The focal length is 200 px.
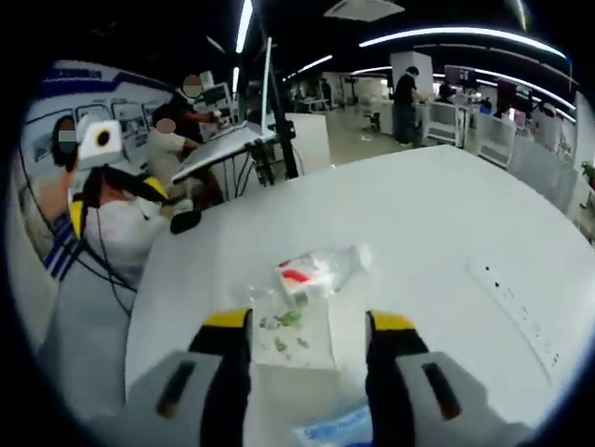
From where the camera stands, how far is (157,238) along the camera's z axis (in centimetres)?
42.7

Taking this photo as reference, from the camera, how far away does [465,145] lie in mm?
2125

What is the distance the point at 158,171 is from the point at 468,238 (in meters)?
1.742

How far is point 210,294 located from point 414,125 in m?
3.612

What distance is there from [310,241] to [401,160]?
440 millimetres

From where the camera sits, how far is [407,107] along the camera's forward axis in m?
2.457

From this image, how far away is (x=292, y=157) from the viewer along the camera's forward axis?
625mm

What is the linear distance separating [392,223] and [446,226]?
0.109 metres

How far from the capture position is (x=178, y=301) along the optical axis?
25.9cm

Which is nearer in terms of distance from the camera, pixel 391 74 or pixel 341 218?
pixel 341 218

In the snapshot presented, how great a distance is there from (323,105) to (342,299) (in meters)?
5.672

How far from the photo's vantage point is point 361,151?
290.5 cm

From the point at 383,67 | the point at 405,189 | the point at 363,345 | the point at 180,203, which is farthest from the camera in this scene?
the point at 383,67

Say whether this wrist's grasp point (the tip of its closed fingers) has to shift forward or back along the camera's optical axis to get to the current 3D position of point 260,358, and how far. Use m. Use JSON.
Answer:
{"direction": "forward", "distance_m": 0.021}

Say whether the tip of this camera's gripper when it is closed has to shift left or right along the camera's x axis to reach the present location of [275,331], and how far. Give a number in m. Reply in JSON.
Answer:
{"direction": "left", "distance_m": 0.038}

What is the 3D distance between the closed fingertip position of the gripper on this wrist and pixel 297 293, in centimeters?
7.5

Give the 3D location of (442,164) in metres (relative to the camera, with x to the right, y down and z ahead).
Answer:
(0.445, -0.201, 0.502)

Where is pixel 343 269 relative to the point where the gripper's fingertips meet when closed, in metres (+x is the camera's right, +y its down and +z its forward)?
(0.032, -0.004, 0.094)

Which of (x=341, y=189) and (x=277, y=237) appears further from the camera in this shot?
(x=341, y=189)

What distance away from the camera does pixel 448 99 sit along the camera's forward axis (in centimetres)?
161.4

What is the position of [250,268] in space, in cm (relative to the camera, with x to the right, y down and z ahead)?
(-8.9, 6.9, 29.9)

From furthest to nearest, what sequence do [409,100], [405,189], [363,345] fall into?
1. [409,100]
2. [405,189]
3. [363,345]

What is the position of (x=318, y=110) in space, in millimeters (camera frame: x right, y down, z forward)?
(344, -3234, 4781)

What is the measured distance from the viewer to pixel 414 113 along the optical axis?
248.7 centimetres

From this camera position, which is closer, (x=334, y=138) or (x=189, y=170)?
(x=189, y=170)

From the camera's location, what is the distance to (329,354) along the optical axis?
5.24 inches

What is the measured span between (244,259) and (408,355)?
0.978 feet
